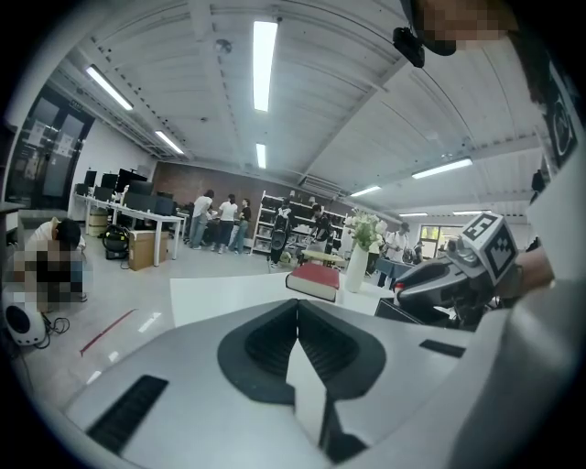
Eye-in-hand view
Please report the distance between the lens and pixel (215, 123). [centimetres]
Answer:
227.1 centimetres
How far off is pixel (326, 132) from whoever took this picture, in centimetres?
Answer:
224.8 centimetres
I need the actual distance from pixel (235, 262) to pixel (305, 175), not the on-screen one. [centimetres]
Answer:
310.5 centimetres
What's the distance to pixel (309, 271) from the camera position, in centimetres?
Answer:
53.1 centimetres
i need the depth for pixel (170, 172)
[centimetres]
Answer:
359.5 centimetres
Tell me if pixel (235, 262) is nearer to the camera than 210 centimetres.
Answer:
nope
